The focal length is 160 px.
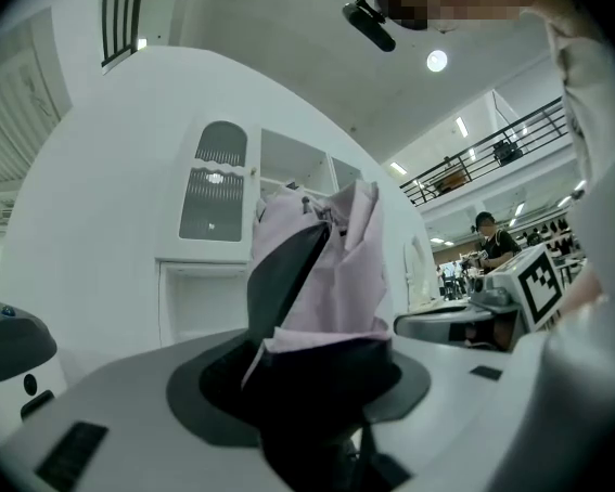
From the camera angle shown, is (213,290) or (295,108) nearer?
(213,290)

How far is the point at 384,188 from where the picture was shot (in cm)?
169.3

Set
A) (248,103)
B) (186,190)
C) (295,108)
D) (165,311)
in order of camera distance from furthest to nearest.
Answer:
(295,108)
(248,103)
(186,190)
(165,311)

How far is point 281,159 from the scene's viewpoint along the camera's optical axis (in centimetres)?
83.1

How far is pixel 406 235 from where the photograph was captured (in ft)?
5.474

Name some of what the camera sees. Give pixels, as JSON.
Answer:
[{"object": "umbrella", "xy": [327, 270]}]

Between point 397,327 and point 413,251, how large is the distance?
1.807 m

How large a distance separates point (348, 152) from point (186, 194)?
153.9 cm

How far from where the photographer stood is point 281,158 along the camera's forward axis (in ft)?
2.703

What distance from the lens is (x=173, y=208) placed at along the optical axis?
0.364 m

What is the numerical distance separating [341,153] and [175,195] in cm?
141.1

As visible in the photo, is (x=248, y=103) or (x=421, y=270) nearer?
(x=248, y=103)

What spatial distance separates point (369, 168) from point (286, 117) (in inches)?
39.35

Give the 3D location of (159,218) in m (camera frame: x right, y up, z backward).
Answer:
(-0.392, 0.075, -0.338)

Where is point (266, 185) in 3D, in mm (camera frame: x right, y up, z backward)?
(-157, 234, -597)

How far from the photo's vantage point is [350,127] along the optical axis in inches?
156.49

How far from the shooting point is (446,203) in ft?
9.582

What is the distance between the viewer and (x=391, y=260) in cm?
132.9
